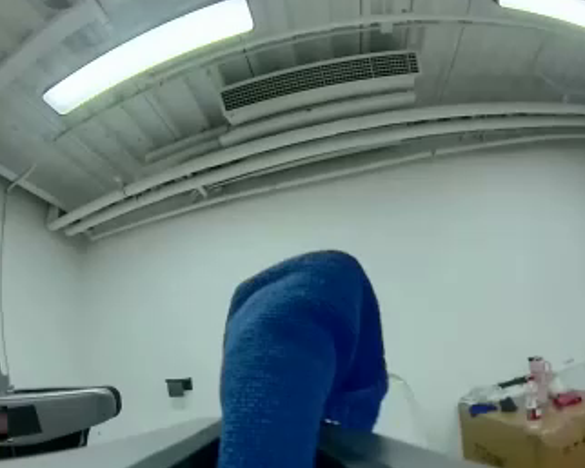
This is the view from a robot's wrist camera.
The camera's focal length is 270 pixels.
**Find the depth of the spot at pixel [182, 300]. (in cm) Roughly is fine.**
202 cm

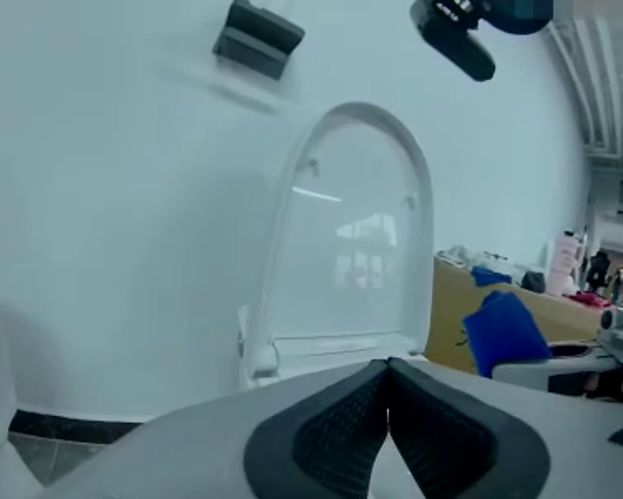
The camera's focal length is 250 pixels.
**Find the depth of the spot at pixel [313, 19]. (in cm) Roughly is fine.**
52 cm

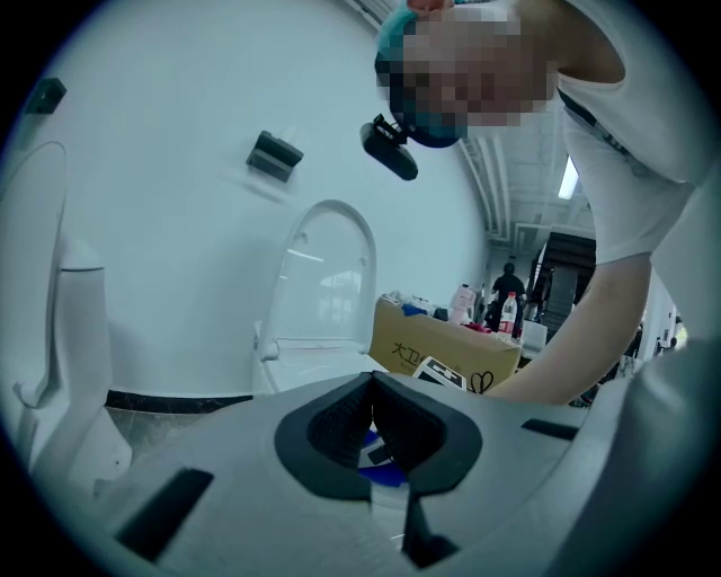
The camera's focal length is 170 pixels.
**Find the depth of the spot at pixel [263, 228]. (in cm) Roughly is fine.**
54 cm

